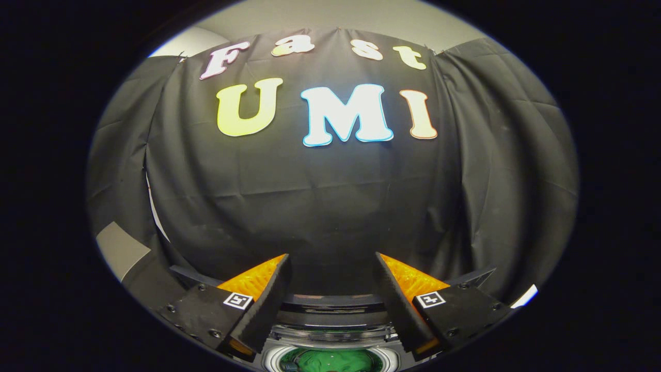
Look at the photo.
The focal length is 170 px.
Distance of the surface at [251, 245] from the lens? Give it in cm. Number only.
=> 66.4
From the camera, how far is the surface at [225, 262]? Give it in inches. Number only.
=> 26.0
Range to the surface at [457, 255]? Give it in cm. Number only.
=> 64.4
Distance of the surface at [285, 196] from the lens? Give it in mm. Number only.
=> 647
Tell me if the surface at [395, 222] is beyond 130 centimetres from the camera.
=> no
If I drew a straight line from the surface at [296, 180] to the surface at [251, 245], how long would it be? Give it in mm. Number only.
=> 399
